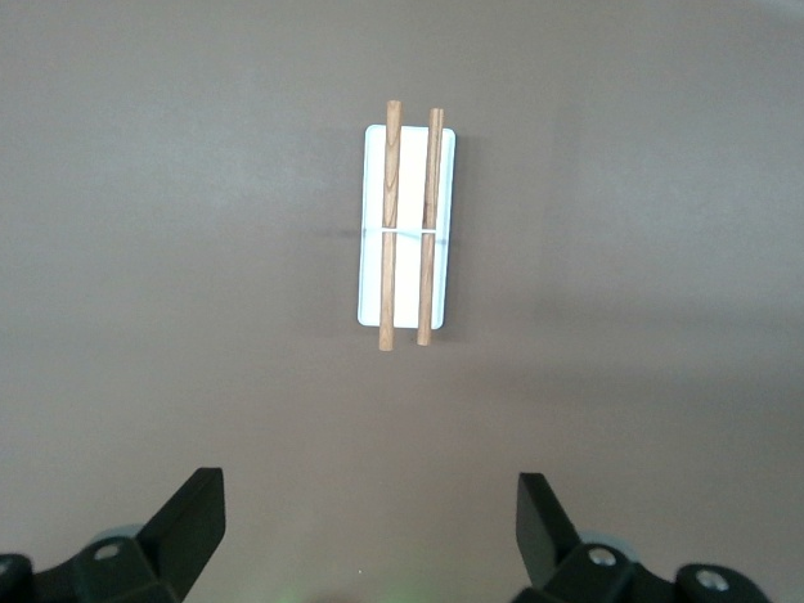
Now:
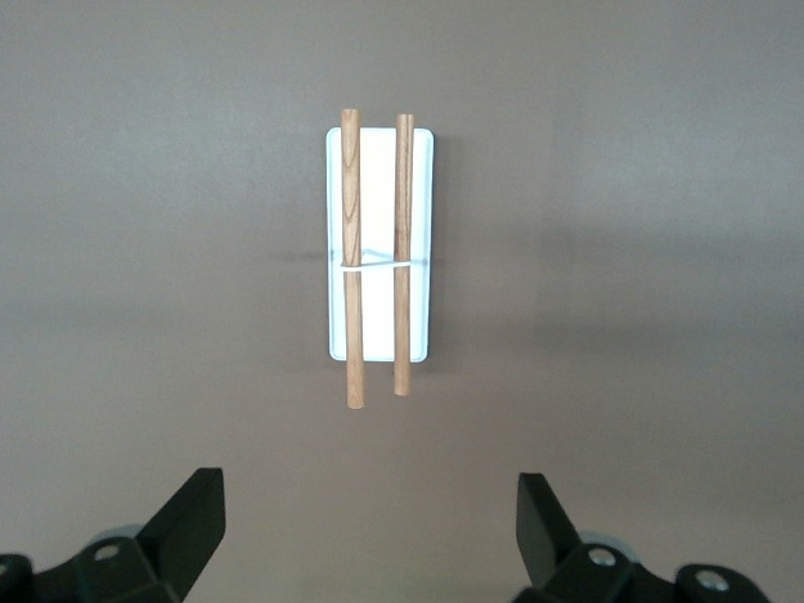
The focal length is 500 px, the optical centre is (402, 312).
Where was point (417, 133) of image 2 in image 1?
[441, 131]
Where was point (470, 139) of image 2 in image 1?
[485, 139]
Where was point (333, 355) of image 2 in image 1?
[361, 321]
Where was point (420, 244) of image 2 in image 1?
[441, 224]
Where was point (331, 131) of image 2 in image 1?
[369, 128]
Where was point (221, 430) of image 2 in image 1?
[256, 387]
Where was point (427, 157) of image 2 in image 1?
[450, 152]
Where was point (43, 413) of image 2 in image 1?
[98, 366]
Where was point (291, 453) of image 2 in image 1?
[317, 411]
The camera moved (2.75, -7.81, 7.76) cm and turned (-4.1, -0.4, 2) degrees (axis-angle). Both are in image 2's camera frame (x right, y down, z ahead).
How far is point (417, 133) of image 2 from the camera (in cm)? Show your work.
In image 1: (441, 131)
Lens distortion: small
Without the rotation = (441, 131) rotated by (4.1, 0.4, -2) degrees = (439, 88)
Parallax in y = 88 - 133 = -45 px
Pixels from centre = 88 - 312 = -224 px
Depth = (focal length × move down - pixels from centre × move ahead) / parallax = (500 × (-7.81) - (-224) × 7.76) / (-45) = (-3905 - (-1738.24)) / (-45) = -2166.76 / (-45) = 48.2 cm
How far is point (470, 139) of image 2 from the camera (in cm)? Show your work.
In image 1: (485, 139)
Lens distortion: small
Without the rotation = (485, 139) rotated by (4.1, 0.4, -2) degrees = (484, 95)
Parallax in y = 95 - 139 = -44 px
Pixels from centre = 95 - 312 = -217 px
Depth = (focal length × move down - pixels from centre × move ahead) / parallax = (500 × (-7.81) - (-217) × 7.76) / (-44) = (-3905 - (-1683.92)) / (-44) = -2221.08 / (-44) = 50.5 cm
